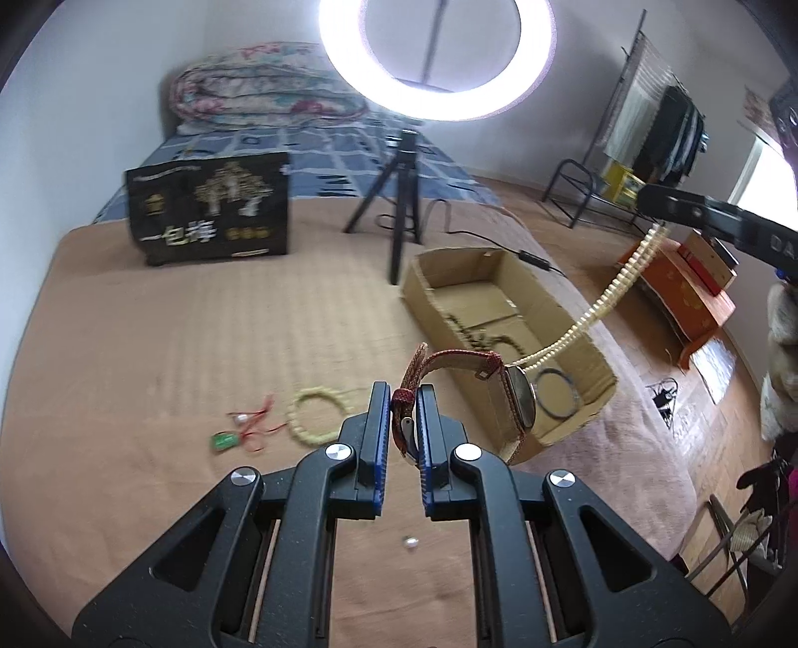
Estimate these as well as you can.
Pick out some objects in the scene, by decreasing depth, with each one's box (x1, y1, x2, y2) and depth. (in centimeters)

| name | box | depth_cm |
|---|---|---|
| cardboard box | [402, 248, 617, 464] | 41.9 |
| black tripod | [344, 0, 448, 285] | 35.7 |
| black package bag | [126, 153, 289, 265] | 30.2 |
| pale yellow bracelet | [286, 387, 352, 447] | 28.0 |
| green pendant | [211, 432, 240, 453] | 21.9 |

